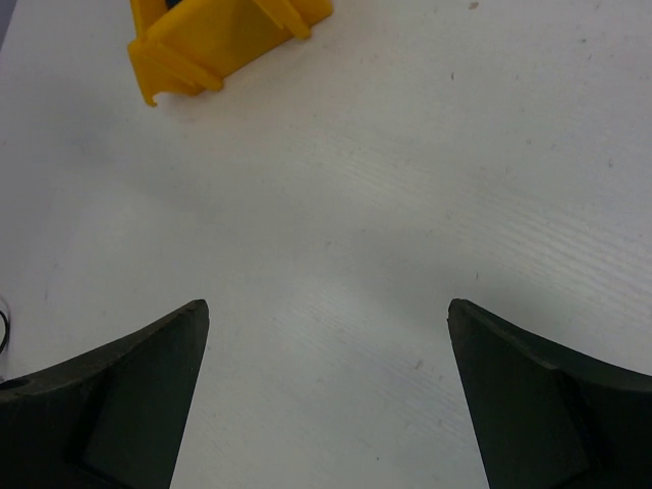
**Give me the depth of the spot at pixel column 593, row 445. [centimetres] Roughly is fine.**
7cm.

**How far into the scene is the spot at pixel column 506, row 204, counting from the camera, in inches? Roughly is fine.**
9in.

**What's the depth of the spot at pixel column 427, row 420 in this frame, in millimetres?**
243mm.

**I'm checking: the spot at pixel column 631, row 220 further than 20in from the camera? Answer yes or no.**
No.

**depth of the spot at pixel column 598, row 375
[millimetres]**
75mm.

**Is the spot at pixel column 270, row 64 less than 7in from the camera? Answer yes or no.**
No.

